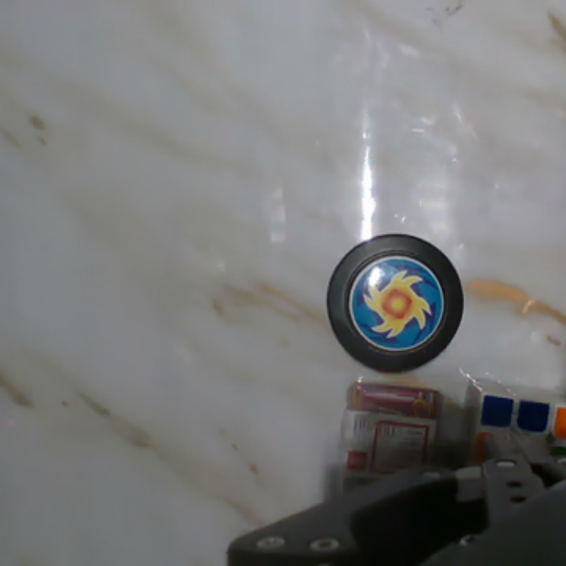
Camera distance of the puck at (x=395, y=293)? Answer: The estimated depth of the puck at (x=395, y=293) from the camera is 374 millimetres.
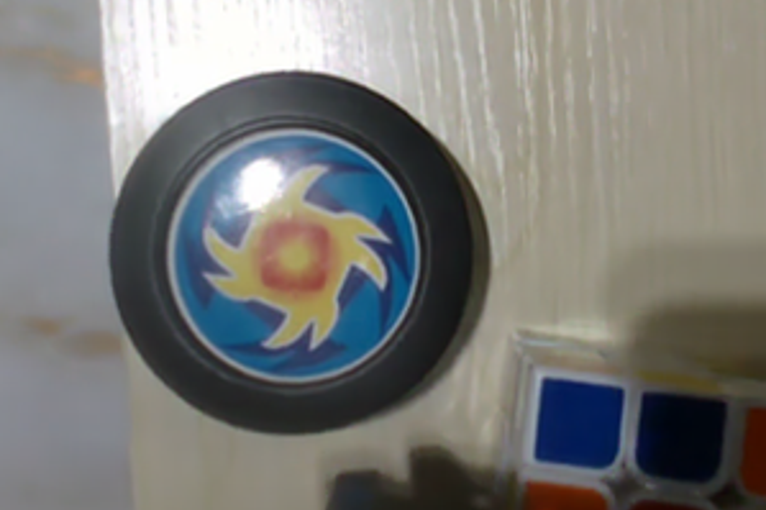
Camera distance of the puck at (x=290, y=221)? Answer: The estimated depth of the puck at (x=290, y=221) from the camera is 229 millimetres.
